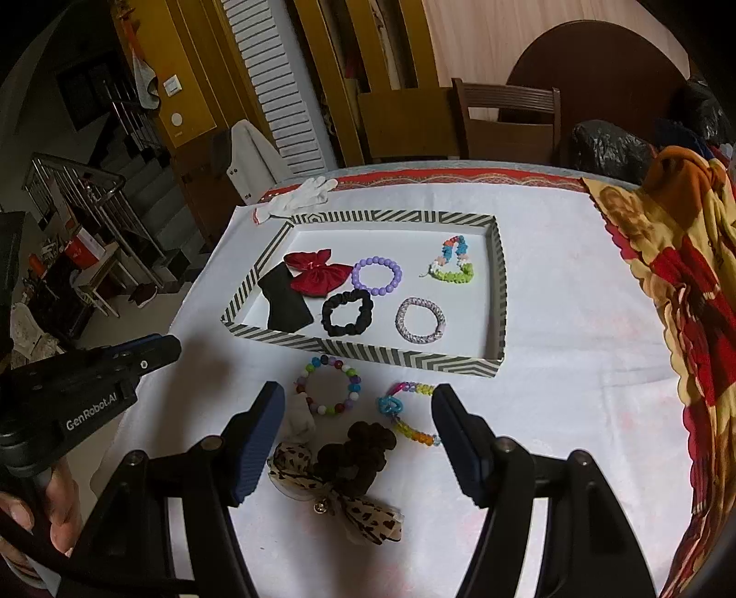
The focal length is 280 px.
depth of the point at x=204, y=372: 0.333 meters
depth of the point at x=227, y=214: 1.071 meters
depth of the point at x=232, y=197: 1.011 meters
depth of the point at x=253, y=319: 0.367 meters
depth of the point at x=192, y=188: 0.974 meters
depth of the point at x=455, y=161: 0.543 meters
